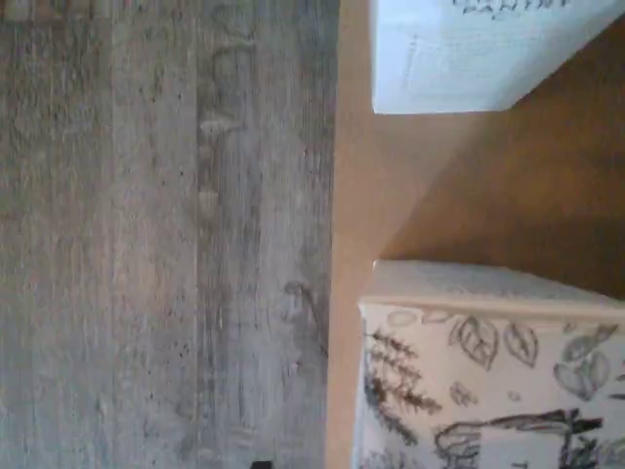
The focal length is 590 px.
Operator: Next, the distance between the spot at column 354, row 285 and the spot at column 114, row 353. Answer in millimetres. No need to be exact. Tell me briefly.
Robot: Roughly 180mm in a straight line.
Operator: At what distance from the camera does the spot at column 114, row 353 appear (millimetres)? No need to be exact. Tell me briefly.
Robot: About 386mm.
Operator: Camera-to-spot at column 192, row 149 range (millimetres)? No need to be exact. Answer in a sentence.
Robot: Its depth is about 376mm.
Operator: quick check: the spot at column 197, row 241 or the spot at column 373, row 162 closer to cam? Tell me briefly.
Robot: Going with the spot at column 373, row 162.
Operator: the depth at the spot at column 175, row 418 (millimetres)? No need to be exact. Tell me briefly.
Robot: 386mm.
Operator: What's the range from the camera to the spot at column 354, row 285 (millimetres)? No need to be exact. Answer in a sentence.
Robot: It's 302mm away.
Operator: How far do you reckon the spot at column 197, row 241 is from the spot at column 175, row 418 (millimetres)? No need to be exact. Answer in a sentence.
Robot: My estimate is 116mm.
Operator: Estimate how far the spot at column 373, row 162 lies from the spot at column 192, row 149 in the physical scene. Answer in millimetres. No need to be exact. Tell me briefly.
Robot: About 134mm, straight-line.
